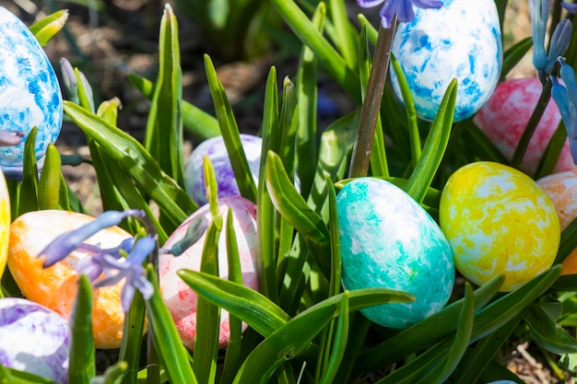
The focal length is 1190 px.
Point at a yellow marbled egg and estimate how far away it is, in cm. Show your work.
Position in the image: (499, 224)
Edges: (456, 170), (538, 273)
Size in the image = √((538 - 456)² + (273 - 170)²) = 132 px
Physical size ≈ 4.8 cm
Distance = focal length × physical size / size in the image = 1190 × 4.8 / 132 = 43.3 cm
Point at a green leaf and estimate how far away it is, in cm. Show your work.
Position in the image: (167, 103)
Edges: (167, 4), (167, 173)
Size in the image = 173 - 4 = 169 px
Physical size ≈ 7.3 cm
Distance = focal length × physical size / size in the image = 1190 × 7.3 / 169 = 51.4 cm
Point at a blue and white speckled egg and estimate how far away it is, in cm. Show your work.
Position in the image: (394, 250)
Edges: (355, 180), (427, 316)
Size in the image = √((427 - 355)² + (316 - 180)²) = 154 px
Physical size ≈ 5.5 cm
Distance = focal length × physical size / size in the image = 1190 × 5.5 / 154 = 42.5 cm
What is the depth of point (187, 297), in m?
0.439
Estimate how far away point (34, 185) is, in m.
0.459
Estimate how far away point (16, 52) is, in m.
0.441
